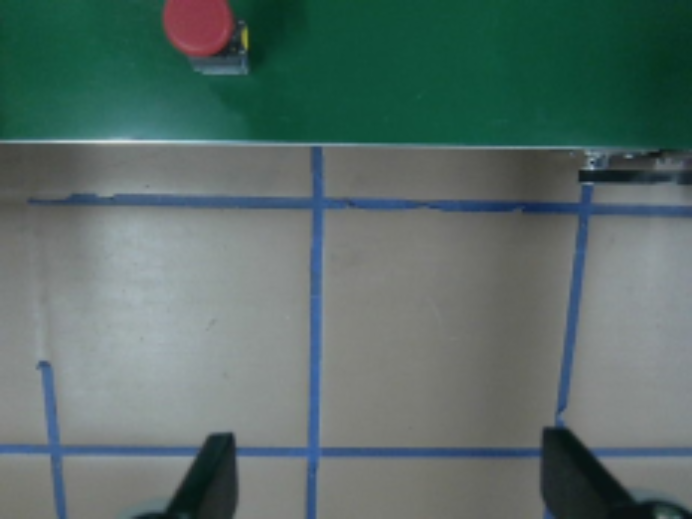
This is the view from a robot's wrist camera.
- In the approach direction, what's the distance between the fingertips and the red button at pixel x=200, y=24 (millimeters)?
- ~153 millimetres.
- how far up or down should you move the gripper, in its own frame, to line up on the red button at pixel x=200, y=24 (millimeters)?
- Up by 179 millimetres.
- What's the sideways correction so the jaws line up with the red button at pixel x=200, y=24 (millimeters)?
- Left by 98 millimetres.
